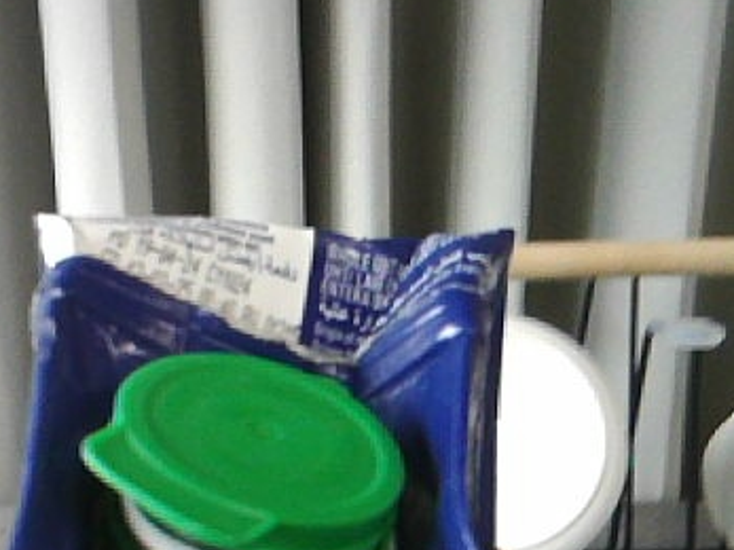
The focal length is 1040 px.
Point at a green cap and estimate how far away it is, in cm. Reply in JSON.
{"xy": [254, 457], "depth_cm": 10.1}
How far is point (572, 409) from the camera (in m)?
0.33
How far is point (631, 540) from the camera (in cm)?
46.8
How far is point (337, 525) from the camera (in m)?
0.10
